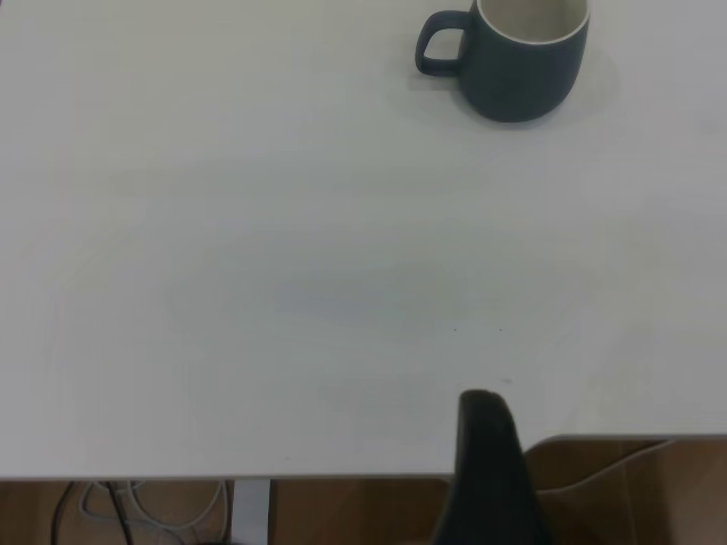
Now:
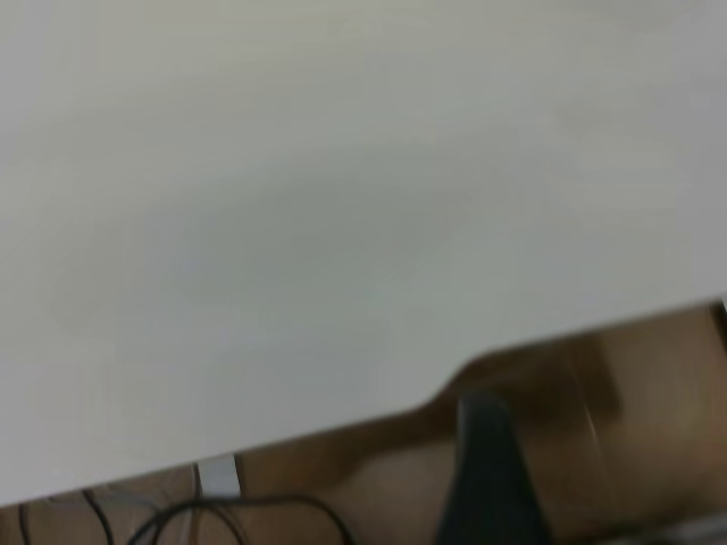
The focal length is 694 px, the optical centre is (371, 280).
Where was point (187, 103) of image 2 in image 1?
[329, 150]
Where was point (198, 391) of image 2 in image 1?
[281, 407]
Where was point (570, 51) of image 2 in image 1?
[694, 170]
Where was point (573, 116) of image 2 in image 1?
[687, 229]
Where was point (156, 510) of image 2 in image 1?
[181, 542]
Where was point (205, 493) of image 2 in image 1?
[232, 540]
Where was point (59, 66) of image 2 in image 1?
[226, 98]
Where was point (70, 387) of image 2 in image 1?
[169, 378]
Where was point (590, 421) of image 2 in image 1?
out of view
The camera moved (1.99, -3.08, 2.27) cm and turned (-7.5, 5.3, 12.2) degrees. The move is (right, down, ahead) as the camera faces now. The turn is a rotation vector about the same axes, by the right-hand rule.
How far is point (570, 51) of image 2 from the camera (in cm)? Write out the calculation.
In image 1: (694, 170)
Lens distortion: small
Corrected for the turn = (694, 170) rotated by (7.5, -5.3, -12.2) degrees = (590, 21)
Shift in y = 21 − 51 = -30 px
Pixels from centre = 21 − 280 = -259 px
Depth = (focal length × move down − pixels from centre × move ahead) ÷ shift = (694 × (-3.08) − (-259) × 2.27) ÷ (-30) = (-2137.52 − (-587.93)) ÷ (-30) = -1549.59 ÷ (-30) = 51.7 cm
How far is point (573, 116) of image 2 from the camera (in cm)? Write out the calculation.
In image 1: (687, 229)
Lens distortion: small
Corrected for the turn = (687, 229) rotated by (7.5, -5.3, -12.2) degrees = (592, 82)
Shift in y = 82 − 116 = -34 px
Pixels from centre = 82 − 280 = -198 px
Depth = (focal length × move down − pixels from centre × move ahead) ÷ shift = (694 × (-3.08) − (-198) × 2.27) ÷ (-34) = (-2137.52 − (-449.46)) ÷ (-34) = -1688.06 ÷ (-34) = 49.6 cm
